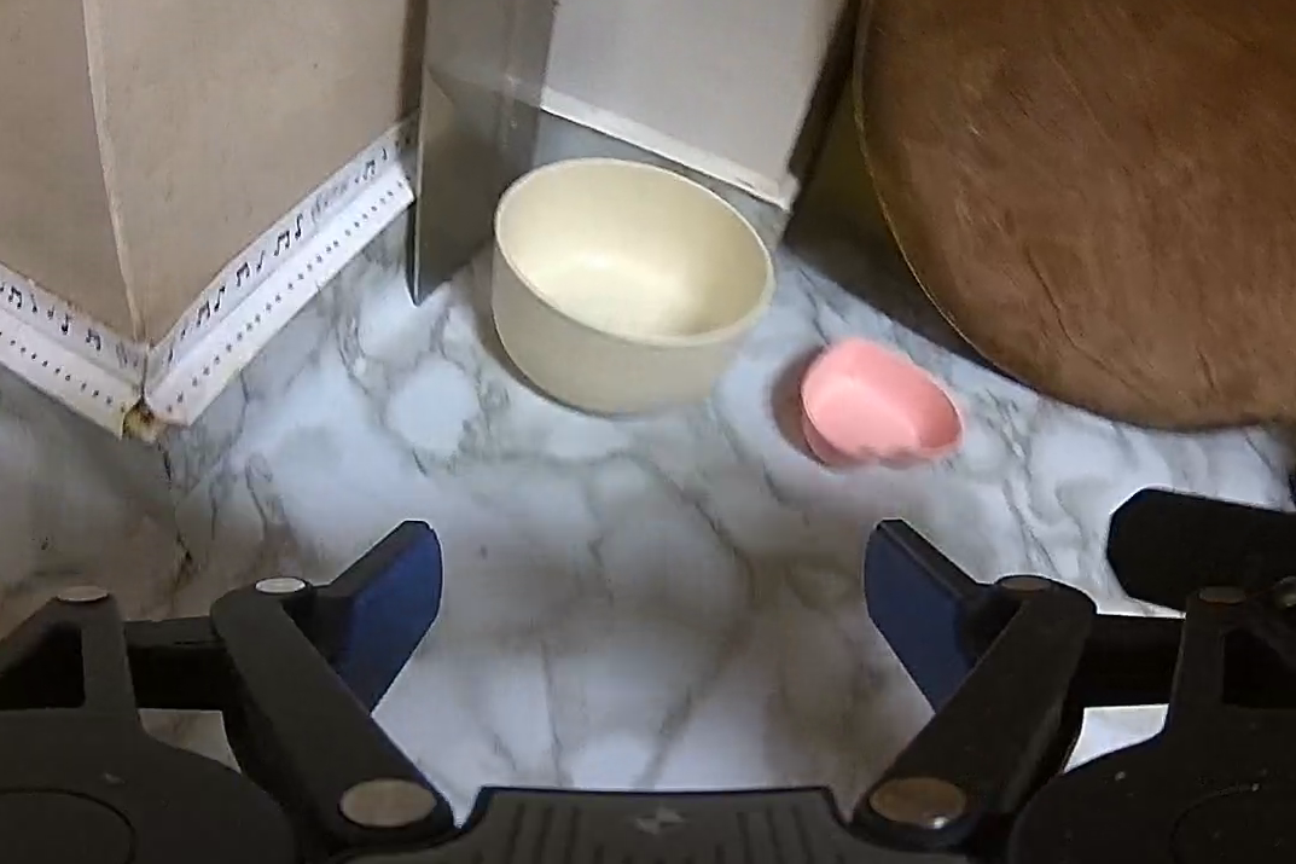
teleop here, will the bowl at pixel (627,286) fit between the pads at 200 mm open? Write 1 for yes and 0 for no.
1
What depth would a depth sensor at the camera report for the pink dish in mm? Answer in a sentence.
From the viewpoint of this photo, the pink dish is 385 mm away.
